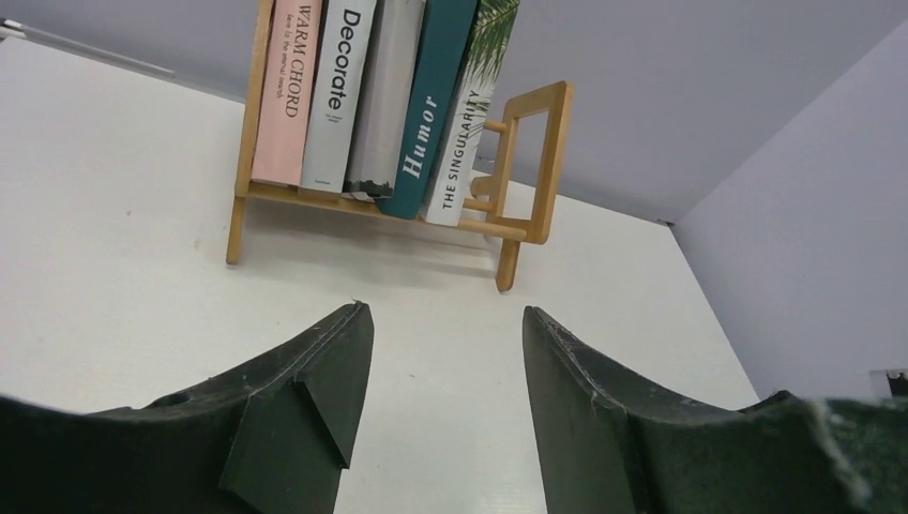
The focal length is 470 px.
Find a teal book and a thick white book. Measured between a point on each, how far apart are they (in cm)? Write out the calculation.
Teal book: pixel (436, 91), depth ≈ 44.8 cm
Thick white book: pixel (335, 59), depth ≈ 41.7 cm
Gap across the image ≈ 9.1 cm
Depth gap = 44.8 - 41.7 = 3.1 cm
Distance = sqrt(gap across the image^2 + depth gap^2) = sqrt(9.1^2 + 3.1^2) = 9.6 cm
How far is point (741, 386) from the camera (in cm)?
74.1
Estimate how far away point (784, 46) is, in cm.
71.7
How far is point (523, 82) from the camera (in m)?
0.724
